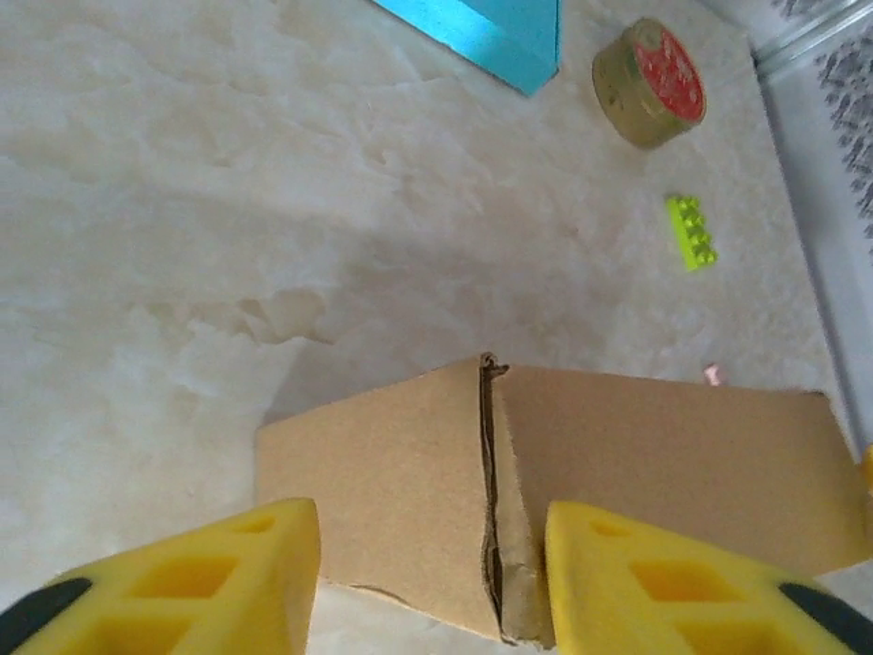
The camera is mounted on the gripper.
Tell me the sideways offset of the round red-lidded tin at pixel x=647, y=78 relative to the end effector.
right 166 mm
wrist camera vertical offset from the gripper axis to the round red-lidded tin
up 68 mm
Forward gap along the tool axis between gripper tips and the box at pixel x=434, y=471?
25 mm
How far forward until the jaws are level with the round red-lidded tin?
386 mm
